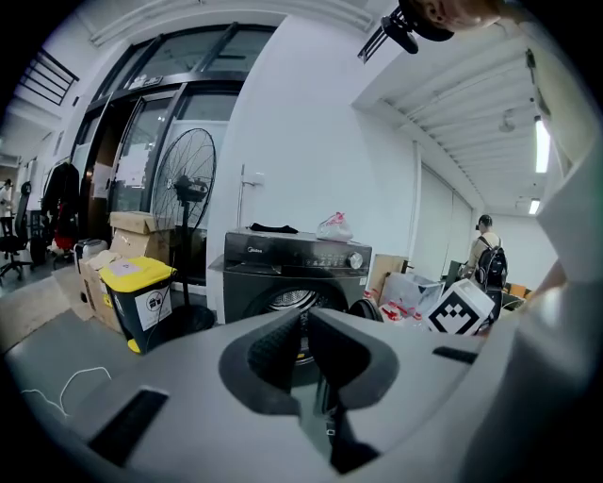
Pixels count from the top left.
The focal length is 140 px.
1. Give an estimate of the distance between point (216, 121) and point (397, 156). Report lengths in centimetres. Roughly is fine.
~226 cm
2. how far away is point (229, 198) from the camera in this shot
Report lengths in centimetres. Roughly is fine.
It's roughly 106 cm from the lens.
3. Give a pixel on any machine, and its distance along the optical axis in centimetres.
(291, 269), 50 cm
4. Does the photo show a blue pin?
Nope.
